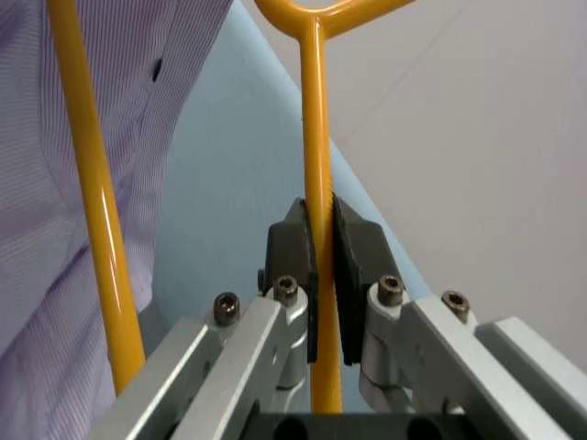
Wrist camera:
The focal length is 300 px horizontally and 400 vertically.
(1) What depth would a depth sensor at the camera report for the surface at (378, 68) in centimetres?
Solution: 59.2 centimetres.
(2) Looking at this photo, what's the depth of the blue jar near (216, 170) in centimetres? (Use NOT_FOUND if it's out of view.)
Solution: NOT_FOUND
